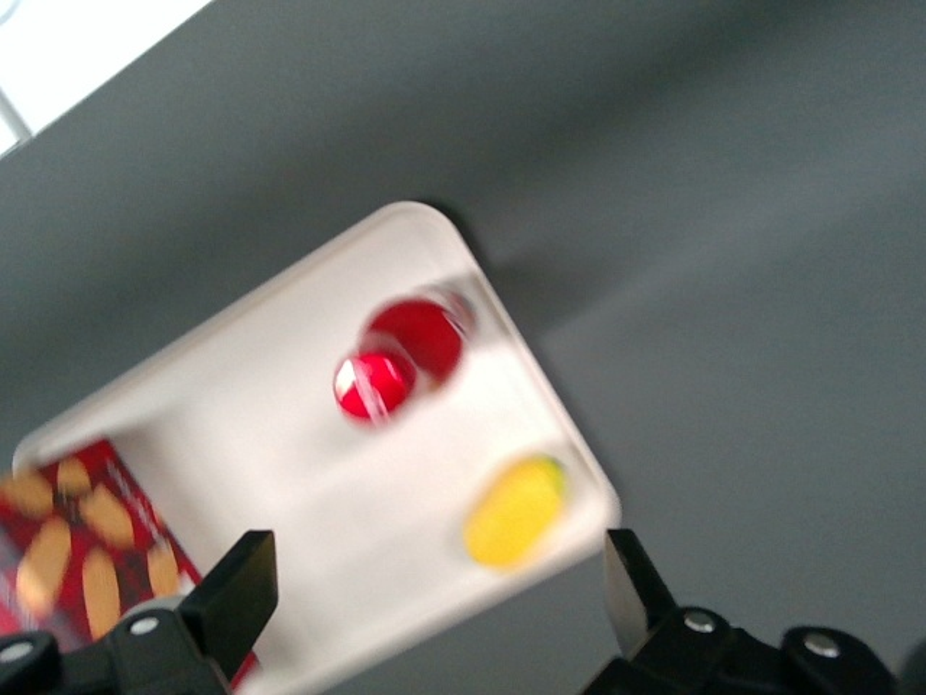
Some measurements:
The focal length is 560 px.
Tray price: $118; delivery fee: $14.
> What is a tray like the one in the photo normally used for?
It is used for holding or carrying items together.
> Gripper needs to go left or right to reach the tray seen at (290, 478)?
Left.
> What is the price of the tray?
$118
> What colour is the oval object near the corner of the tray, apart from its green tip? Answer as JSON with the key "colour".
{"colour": "yellow"}
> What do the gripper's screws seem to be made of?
Shiny metal
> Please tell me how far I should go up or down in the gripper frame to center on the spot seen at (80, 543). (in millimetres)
Down 89 mm.
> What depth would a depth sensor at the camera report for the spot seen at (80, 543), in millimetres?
Around 337 mm.
